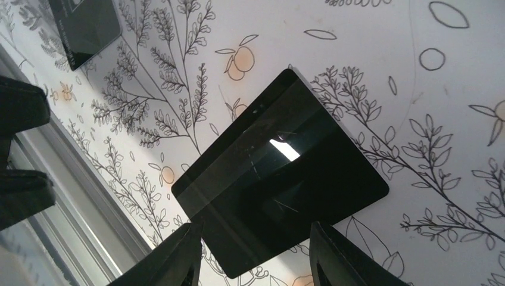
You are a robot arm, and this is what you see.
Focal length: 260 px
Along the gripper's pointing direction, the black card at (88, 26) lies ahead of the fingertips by 8cm.
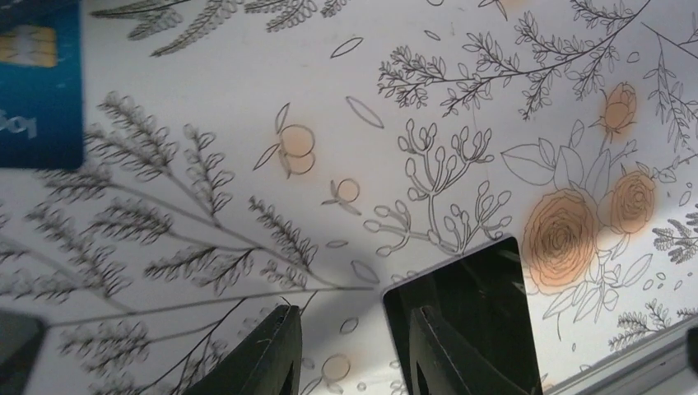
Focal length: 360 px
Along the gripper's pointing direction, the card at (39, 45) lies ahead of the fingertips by 1cm.
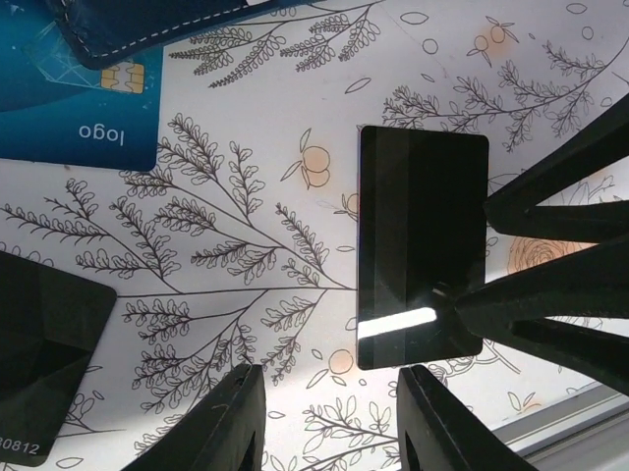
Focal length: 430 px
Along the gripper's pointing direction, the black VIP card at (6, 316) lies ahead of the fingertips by 2cm.
